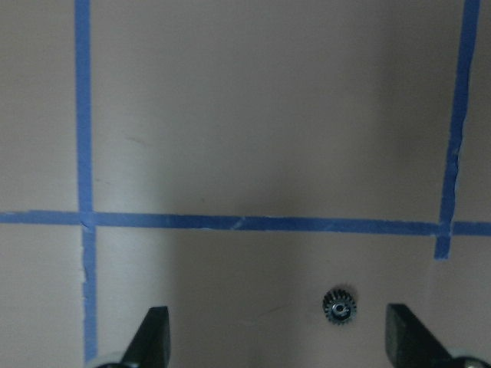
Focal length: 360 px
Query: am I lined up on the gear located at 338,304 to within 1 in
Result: No.
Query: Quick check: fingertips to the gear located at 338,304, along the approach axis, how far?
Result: 82 mm.
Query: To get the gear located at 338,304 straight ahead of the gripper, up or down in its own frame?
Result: Down.
